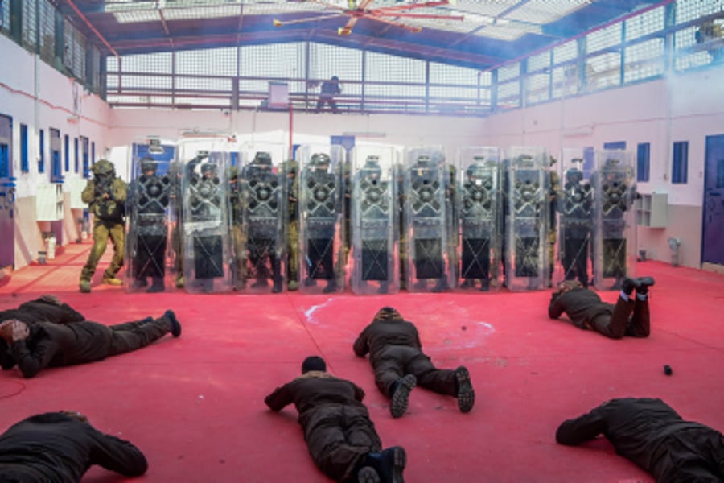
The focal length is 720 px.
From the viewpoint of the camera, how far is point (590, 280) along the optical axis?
37.1ft

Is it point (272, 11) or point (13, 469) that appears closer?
point (13, 469)

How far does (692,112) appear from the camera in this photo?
1334 centimetres

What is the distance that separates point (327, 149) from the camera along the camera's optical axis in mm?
10641

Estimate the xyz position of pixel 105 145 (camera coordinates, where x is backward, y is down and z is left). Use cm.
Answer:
(-2172, -290, 772)

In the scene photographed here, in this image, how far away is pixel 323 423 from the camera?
4336mm

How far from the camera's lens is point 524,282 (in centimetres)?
1093

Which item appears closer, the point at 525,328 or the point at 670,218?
the point at 525,328

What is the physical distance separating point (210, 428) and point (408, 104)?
20080 mm

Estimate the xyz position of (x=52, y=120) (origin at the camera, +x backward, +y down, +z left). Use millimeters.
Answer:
(-14750, -2478, 6330)

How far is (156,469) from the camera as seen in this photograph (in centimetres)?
419

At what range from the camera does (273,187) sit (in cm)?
1037

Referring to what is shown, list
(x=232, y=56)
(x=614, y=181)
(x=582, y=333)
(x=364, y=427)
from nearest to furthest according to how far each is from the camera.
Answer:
(x=364, y=427) → (x=582, y=333) → (x=614, y=181) → (x=232, y=56)

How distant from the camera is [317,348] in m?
7.29

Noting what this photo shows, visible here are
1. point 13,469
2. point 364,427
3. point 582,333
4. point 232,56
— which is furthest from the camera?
point 232,56

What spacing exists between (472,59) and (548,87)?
179 inches

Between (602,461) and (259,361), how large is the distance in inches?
132

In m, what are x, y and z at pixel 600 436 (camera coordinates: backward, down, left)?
(-4.82, 1.31, -1.60)

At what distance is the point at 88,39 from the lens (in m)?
19.6

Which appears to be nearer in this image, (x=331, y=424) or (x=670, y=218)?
(x=331, y=424)

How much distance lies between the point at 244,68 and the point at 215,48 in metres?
1.07

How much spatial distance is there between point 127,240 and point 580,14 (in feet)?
38.9

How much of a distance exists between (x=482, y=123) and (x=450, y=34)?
3.70m
